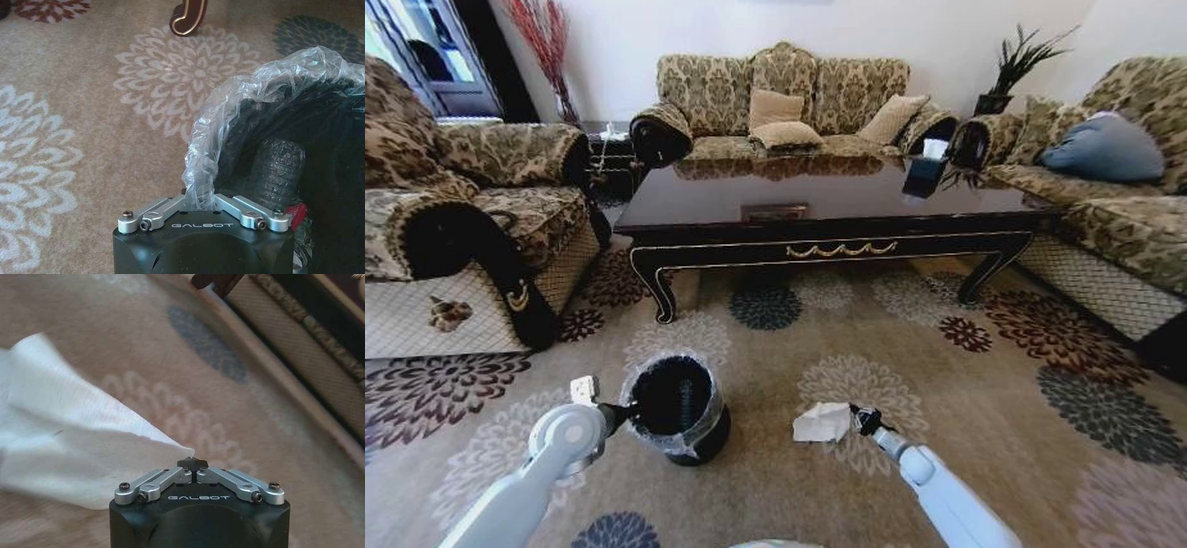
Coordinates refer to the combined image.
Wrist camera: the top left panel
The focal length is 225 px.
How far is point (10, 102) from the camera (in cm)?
49.9
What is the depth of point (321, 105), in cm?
20.9
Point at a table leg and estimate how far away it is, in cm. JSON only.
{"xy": [188, 14], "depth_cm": 63.3}
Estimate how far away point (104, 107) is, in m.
0.529
